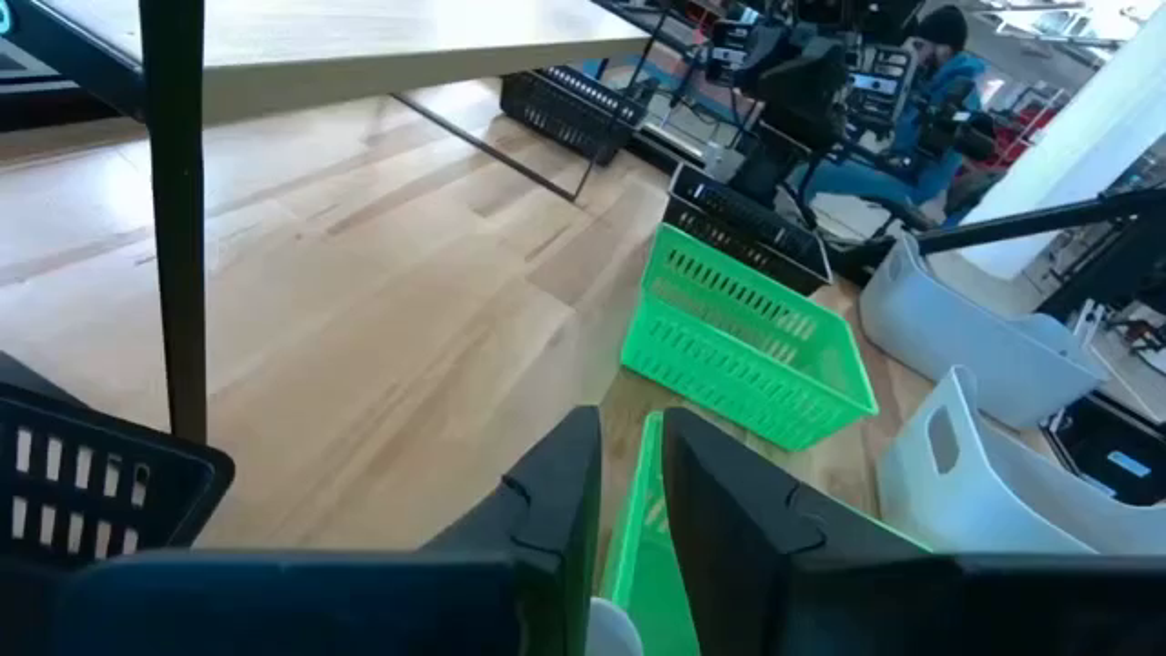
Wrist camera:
[request] The green basket at (798, 376) — how wide is it in reality? Use meters.
[reply] 0.148 m
[request] please estimate depth for the black basket at (698, 206)
Use meters.
[reply] 0.572 m
[request] I'd like the distance from the camera to the white bin at (1026, 358). Use meters.
[reply] 0.523 m
[request] What distance separates the green basket at (798, 376) from the camera? Use meters.
[reply] 0.327 m
[request] How far is the black basket at (698, 206) from the green basket at (798, 376)? Use meters.
[reply] 0.286 m
